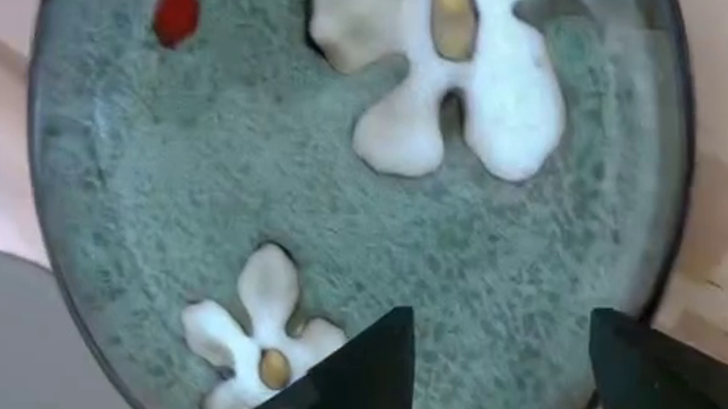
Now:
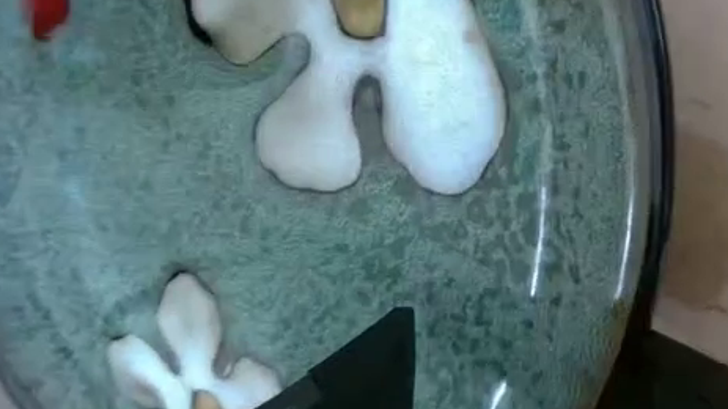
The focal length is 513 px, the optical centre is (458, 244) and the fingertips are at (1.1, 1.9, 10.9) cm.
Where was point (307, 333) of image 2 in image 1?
[379, 295]
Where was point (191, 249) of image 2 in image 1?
[279, 222]
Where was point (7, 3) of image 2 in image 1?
[140, 15]
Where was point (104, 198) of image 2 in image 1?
[202, 179]
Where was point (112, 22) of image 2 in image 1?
[235, 35]
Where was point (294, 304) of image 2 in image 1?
[370, 270]
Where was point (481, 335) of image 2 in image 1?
[534, 292]
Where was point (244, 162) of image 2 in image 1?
[339, 151]
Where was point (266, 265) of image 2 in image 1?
[348, 236]
